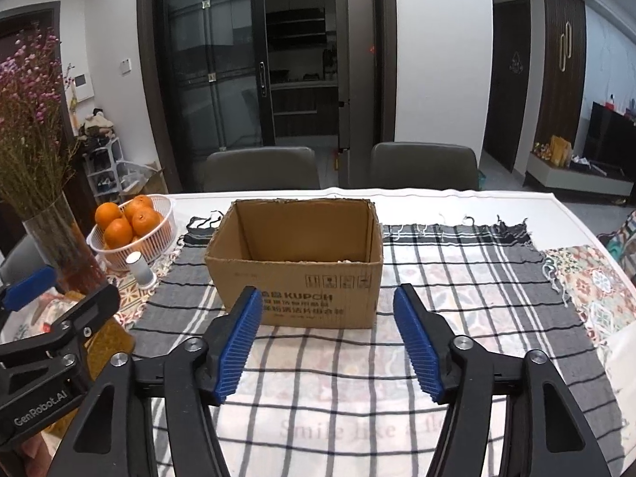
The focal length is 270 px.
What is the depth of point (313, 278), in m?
0.332
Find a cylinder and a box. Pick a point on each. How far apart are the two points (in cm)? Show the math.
Cylinder: pixel (140, 268), depth ≈ 45.2 cm
Box: pixel (298, 269), depth ≈ 32.6 cm
Offset in the image plane ≈ 34.5 cm
Depth offset = 45.2 − 32.6 = 12.6 cm
Distance = √(offset in the image plane² + depth offset²) = √(34.5² + 12.6²) = 36.7 cm
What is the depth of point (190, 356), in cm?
6.4
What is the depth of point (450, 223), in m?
0.630
